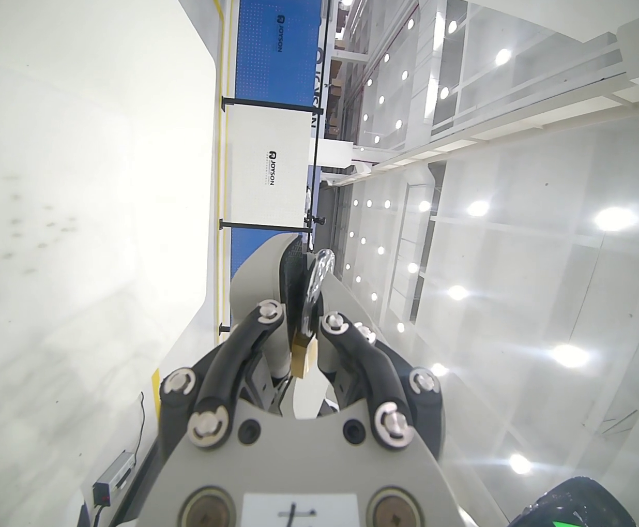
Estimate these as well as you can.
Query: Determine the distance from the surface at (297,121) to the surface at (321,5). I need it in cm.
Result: Approximately 125 centimeters
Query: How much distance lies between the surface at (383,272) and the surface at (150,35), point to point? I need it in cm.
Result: Approximately 1056 centimeters
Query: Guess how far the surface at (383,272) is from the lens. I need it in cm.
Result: Approximately 1041 centimeters
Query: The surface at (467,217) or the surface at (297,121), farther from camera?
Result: The surface at (467,217)
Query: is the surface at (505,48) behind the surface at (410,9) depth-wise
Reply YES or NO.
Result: NO
